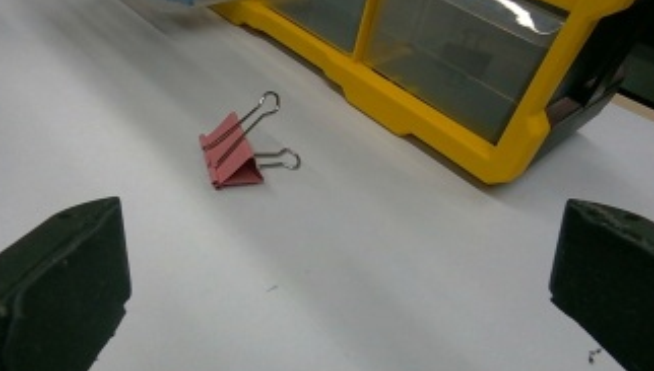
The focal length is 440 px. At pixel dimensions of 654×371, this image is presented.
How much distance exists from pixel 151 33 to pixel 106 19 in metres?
0.042

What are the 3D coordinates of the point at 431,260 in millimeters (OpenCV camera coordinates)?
(52, 37, 223)

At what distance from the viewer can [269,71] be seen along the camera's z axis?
0.336m

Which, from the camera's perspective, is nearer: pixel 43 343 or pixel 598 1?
pixel 43 343

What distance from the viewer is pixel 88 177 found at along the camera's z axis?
0.219 metres

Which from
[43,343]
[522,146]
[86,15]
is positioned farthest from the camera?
[86,15]

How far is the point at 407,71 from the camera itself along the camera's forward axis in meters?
0.295

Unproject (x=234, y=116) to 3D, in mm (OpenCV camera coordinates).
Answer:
(-52, -39, 245)

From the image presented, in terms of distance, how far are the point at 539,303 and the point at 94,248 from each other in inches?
8.08

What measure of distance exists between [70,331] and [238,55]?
0.310 metres

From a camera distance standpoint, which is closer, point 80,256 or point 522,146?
point 80,256

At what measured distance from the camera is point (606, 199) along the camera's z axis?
293mm

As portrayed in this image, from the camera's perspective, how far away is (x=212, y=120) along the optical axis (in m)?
0.276

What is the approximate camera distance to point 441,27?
26.7 centimetres

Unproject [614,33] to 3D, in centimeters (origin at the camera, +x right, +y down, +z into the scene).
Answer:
(15.2, -8.1, 24.1)

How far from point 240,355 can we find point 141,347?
0.122 ft

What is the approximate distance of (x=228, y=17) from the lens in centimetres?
38.9

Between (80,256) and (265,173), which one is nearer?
(80,256)

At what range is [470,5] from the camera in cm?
23.8

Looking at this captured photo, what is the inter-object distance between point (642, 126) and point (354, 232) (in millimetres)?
305

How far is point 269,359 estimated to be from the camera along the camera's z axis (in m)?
0.167

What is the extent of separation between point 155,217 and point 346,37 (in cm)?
19.3

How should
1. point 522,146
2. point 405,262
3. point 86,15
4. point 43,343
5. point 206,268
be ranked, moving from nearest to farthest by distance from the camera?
point 43,343 → point 206,268 → point 405,262 → point 522,146 → point 86,15
